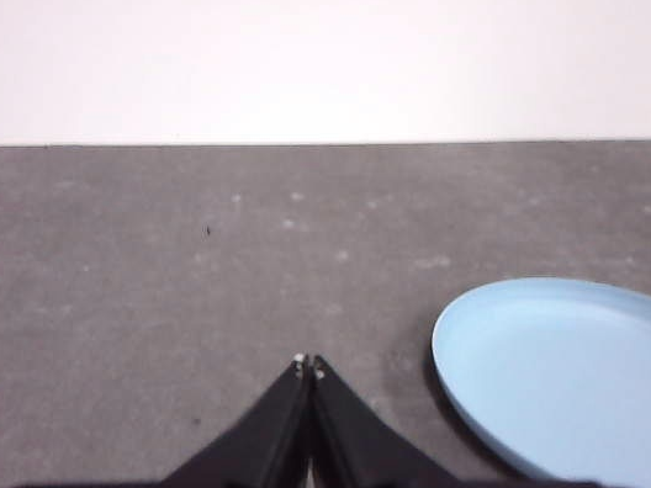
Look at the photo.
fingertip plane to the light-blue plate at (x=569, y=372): 19.4 cm
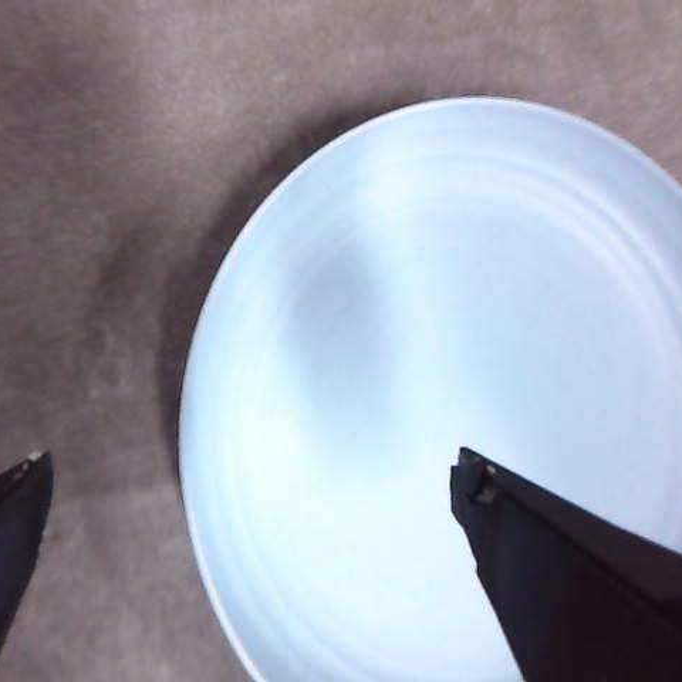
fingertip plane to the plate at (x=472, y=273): 10.7 cm
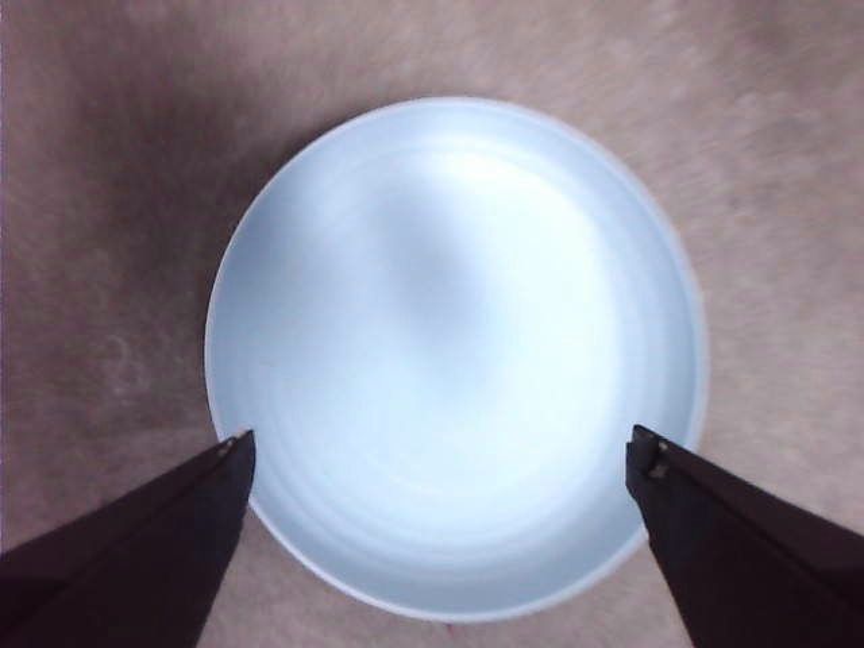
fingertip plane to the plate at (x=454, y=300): 13.5 cm
